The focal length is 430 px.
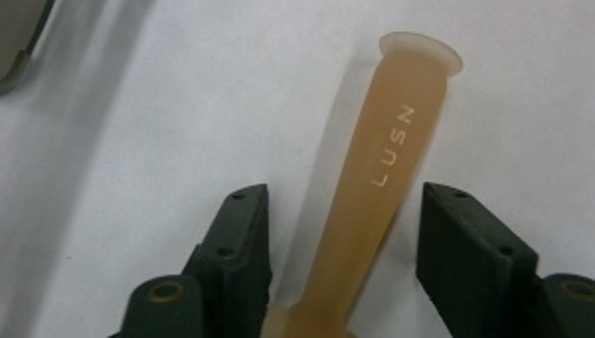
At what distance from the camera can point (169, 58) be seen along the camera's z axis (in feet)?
0.381

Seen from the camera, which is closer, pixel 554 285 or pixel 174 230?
pixel 554 285

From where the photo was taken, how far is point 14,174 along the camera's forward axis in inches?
4.40

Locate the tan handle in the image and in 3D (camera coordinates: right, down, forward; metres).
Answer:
[366,196], at (0.017, 0.007, 0.102)

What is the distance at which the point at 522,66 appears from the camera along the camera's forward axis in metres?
0.117

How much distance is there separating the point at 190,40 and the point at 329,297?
0.076 metres

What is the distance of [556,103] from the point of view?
4.56 inches

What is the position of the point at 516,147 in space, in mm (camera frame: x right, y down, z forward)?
(59, -6, 114)

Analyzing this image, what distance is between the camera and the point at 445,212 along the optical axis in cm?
8.1

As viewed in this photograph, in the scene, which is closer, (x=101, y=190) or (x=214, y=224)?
(x=214, y=224)

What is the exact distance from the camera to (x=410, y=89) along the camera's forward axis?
104 mm

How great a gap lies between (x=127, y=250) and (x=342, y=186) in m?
0.057

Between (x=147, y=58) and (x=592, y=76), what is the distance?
0.122 m

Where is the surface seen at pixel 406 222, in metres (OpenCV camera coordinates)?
(0.029, 0.014, 0.111)

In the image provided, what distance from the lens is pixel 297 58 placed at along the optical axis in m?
0.117

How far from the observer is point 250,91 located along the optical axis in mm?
115

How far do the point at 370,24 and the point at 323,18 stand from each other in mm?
13
